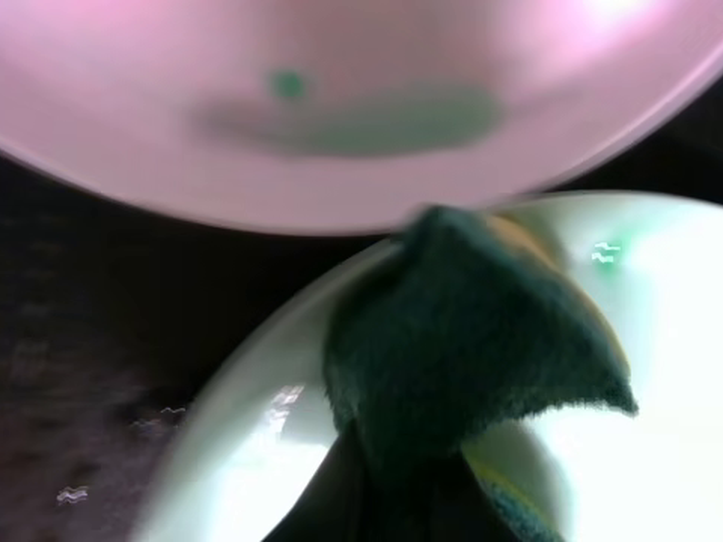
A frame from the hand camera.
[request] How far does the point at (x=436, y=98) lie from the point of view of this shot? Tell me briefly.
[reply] The point at (x=436, y=98) lies at roughly 0.099 m from the camera.
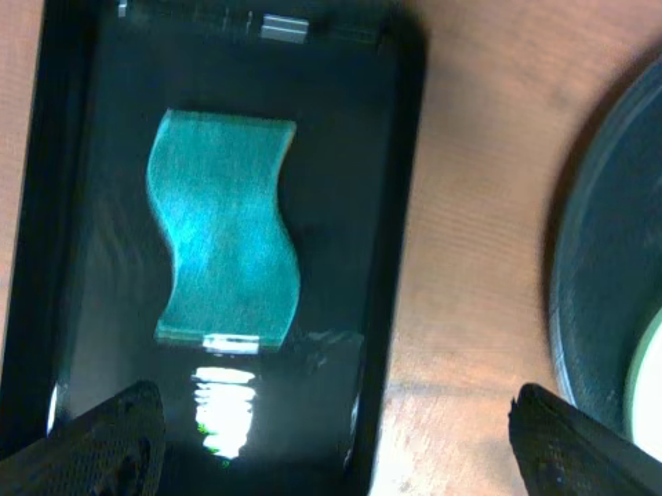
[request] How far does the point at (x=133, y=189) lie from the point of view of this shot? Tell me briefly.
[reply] The point at (x=133, y=189) lies at roughly 0.252 m from the camera.
